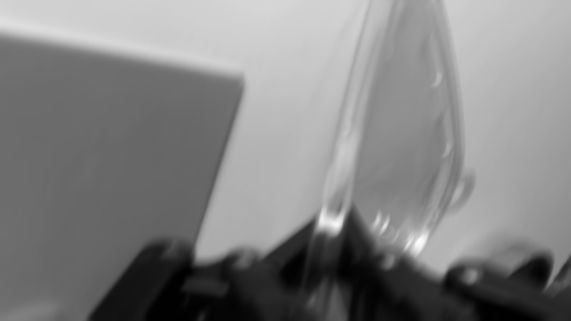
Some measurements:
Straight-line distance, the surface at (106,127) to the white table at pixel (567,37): 263 mm.
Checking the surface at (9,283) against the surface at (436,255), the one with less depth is the surface at (9,283).
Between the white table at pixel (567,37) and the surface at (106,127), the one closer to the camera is the surface at (106,127).
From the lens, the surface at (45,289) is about 156 mm away.
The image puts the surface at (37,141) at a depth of 134 mm.
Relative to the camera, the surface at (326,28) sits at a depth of 183 mm.
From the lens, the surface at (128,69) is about 142 mm away.
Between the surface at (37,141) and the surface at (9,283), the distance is 49 mm.
